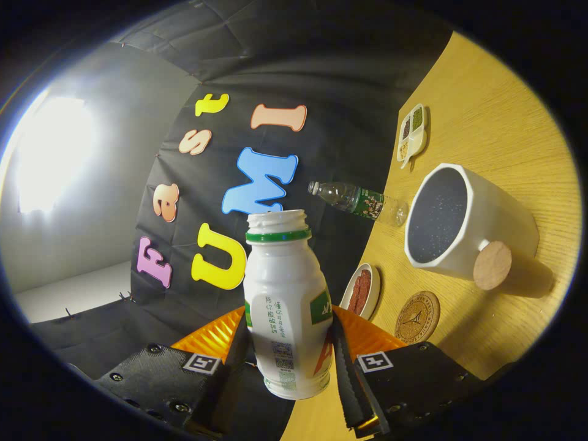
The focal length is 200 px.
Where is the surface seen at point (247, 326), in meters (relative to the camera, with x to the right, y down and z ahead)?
(-0.029, 0.076, 0.106)

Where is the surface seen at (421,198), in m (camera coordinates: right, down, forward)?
(0.103, -0.022, 0.138)

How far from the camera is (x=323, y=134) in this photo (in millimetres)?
740

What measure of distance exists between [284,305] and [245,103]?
1022 millimetres

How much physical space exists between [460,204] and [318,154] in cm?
72.8

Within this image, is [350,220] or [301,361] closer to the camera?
[301,361]

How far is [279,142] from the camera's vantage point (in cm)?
77.9

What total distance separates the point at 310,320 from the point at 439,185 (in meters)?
0.133

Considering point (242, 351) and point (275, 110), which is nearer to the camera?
point (242, 351)

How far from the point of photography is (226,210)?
2.705 ft

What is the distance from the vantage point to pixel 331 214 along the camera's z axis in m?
0.748

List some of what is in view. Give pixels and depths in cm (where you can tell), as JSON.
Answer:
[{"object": "bottle", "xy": [286, 306], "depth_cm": 9.3}, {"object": "matt wood-grain table", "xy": [501, 122]}, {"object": "cork-like handle", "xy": [492, 265]}, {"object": "glazed cup", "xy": [470, 226]}]

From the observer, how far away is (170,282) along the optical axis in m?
0.883

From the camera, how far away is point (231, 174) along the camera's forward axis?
0.820m

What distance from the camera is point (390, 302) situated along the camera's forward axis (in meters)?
0.301

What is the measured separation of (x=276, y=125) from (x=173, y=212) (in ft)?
2.243

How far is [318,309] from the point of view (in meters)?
0.100

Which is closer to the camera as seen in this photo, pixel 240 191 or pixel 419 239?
pixel 419 239
